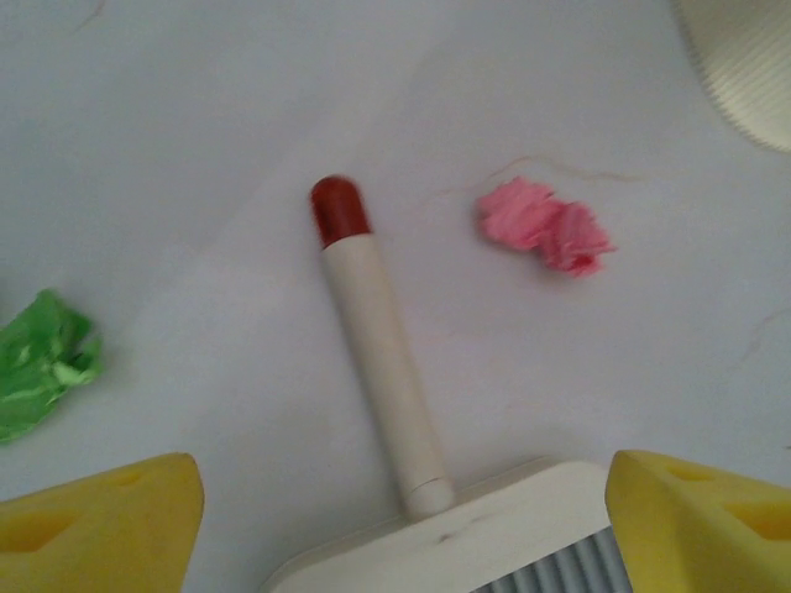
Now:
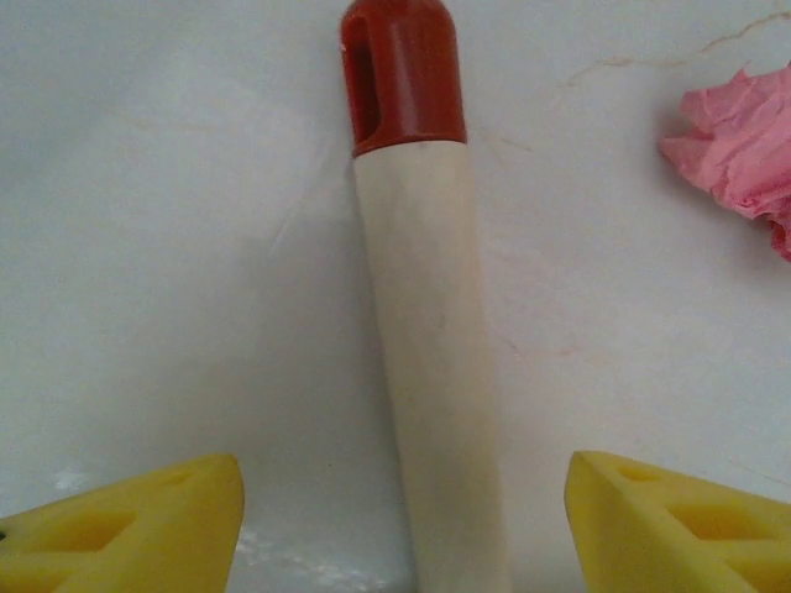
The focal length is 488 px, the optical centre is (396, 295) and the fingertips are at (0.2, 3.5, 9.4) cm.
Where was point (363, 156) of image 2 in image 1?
[328, 247]
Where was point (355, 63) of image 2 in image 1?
[319, 210]
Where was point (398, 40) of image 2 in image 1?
[335, 199]
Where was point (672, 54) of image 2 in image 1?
[470, 184]
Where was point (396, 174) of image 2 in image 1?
[343, 250]
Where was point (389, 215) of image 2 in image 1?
[343, 269]
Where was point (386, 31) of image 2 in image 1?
[329, 196]
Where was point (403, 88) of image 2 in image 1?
[341, 217]
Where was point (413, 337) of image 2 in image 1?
[362, 322]
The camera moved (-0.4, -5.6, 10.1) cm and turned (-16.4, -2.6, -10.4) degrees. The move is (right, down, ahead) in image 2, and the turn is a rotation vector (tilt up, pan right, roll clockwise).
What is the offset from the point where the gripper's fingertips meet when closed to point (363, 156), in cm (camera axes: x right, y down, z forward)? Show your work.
Same point in image 1: (328, 247)
Lens distortion: small
Without the rotation = (328, 247) rotated by (16.4, 2.6, 10.4) degrees = (370, 88)
Parallax in y = 88 - 156 = -68 px
Pixels from centre = 88 - 295 = -207 px
Depth = (focal length × move down - pixels from centre × move ahead) / parallax = (488 × (-5.6) - (-207) × 10.1) / (-68) = (-2732.8 - (-2090.7)) / (-68) = -642.1 / (-68) = 9.4 cm
Right of the camera = (x - centre x) × depth / focal length = (363 - 396) × 9.4 / 488 = -0.6 cm
Down from the camera = (y - centre y) × depth / focal length = (156 - 295) × 9.4 / 488 = -2.7 cm
From the fingertips = (right, down, depth) - fingertips = (-0.6, -2.7, 9.4) - (0.2, 3.5, 9.4) = (-0.8, -6.2, 0.0) cm
Is that point where the fingertips would close? no
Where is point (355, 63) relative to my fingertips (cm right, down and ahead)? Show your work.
Same point in image 1: (319, 210)
Lens distortion: small
Without the rotation = (319, 210) rotated by (16.4, 2.6, 10.4) degrees = (367, 43)
Parallax in y = 43 - 63 = -20 px
Pixels from centre = 43 - 295 = -252 px
Depth = (focal length × move down - pixels from centre × move ahead) / parallax = (488 × (-5.6) - (-252) × 10.1) / (-20) = (-2732.8 - (-2545.2)) / (-20) = -187.6 / (-20) = 9.4 cm
Right of the camera = (x - centre x) × depth / focal length = (355 - 396) × 9.4 / 488 = -0.8 cm
Down from the camera = (y - centre y) × depth / focal length = (63 - 295) × 9.4 / 488 = -4.5 cm
From the fingertips = (right, down, depth) - fingertips = (-0.8, -4.5, 9.4) - (0.2, 3.5, 9.4) = (-1.0, -8.0, 0.0) cm
Is that point where the fingertips would close? no
